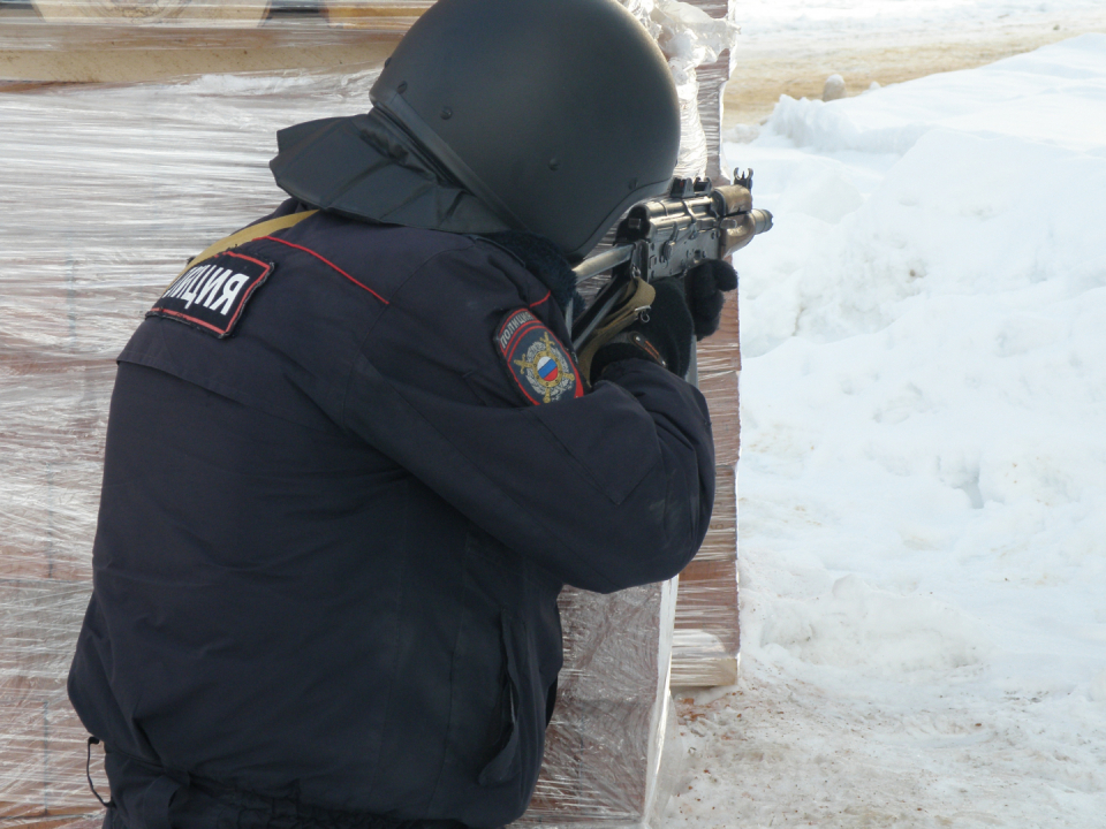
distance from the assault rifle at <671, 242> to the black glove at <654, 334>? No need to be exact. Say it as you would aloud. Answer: Eighteen centimetres.
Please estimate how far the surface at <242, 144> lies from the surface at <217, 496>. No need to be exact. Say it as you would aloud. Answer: Sixty-nine centimetres.
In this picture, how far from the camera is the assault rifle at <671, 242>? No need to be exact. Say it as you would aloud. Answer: One hundred forty-six centimetres.
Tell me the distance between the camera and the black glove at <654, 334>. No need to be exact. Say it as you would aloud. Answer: One hundred thirty-two centimetres.
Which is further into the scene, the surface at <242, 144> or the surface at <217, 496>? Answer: The surface at <242, 144>.
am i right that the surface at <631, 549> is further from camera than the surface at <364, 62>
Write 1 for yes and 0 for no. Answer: 0
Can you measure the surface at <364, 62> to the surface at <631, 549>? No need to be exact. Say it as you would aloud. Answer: Eighty centimetres.
